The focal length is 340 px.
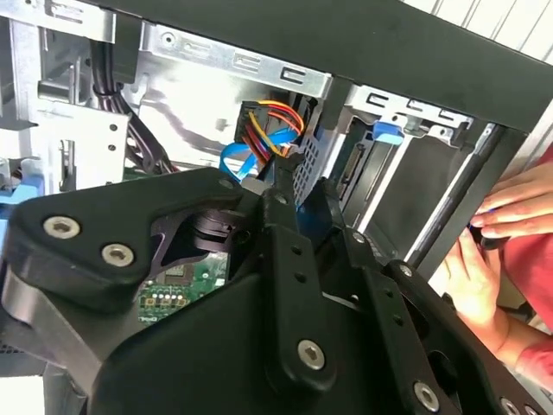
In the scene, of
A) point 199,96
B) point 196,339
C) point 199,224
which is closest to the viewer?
point 196,339

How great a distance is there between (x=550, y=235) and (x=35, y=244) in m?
0.78

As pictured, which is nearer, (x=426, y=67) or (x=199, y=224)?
(x=199, y=224)

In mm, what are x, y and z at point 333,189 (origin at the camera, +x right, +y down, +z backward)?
(27, -7, -155)

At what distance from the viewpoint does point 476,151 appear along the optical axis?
0.21 m

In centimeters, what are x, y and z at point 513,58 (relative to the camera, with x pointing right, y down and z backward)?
(12.2, -7.5, -17.3)

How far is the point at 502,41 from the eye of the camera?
0.36 m

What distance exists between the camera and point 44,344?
0.226ft

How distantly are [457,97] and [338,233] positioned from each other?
0.11m

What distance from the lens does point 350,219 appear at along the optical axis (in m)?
0.23

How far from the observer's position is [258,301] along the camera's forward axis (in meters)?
0.08

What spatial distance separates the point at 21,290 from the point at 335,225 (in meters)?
0.10

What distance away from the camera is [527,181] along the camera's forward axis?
431 mm

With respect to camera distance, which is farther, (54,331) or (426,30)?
(426,30)

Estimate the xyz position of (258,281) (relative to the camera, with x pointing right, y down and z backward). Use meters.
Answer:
(-0.004, 0.019, -0.084)

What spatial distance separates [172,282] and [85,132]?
0.930ft

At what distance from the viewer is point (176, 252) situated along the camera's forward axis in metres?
0.10

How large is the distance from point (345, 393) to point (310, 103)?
21.9 cm

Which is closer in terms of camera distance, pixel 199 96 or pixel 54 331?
pixel 54 331

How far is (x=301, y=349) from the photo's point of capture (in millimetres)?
63

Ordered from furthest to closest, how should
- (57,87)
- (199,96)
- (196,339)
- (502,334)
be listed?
(502,334) → (199,96) → (57,87) → (196,339)

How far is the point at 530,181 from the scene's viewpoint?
42.9cm

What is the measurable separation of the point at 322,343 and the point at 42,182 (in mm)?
157
